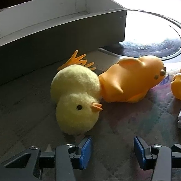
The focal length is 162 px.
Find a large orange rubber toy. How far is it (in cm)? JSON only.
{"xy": [132, 82], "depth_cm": 19.5}
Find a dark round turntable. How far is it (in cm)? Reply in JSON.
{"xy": [151, 40], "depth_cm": 32.3}
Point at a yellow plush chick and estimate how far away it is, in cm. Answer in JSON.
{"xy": [75, 99], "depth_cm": 16.2}
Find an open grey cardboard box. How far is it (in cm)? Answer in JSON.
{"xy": [51, 49], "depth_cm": 23.6}
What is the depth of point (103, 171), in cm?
15.9
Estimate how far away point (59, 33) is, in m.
0.220
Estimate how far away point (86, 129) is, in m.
0.172
